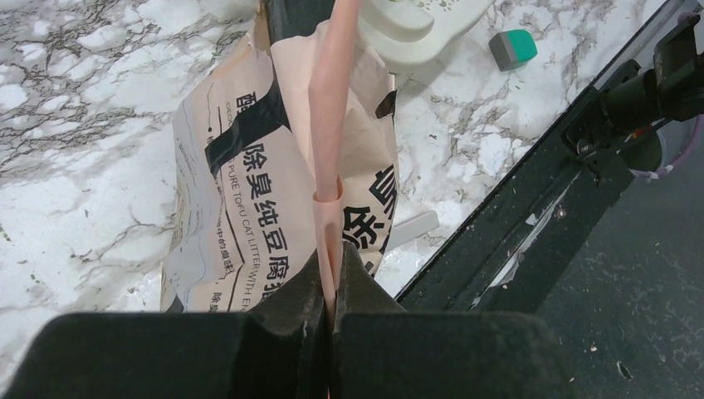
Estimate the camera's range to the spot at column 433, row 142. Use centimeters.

The spot at column 433, row 142 sits about 40.8 cm away.

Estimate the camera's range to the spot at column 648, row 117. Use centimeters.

The spot at column 648, row 117 sits about 43.5 cm away.

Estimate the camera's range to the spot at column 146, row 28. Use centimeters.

The spot at column 146, row 28 sits about 34.2 cm away.

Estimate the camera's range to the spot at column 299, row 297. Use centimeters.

The spot at column 299, row 297 sits about 8.8 cm away.

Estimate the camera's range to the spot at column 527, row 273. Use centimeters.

The spot at column 527, row 273 sits about 40.8 cm away.

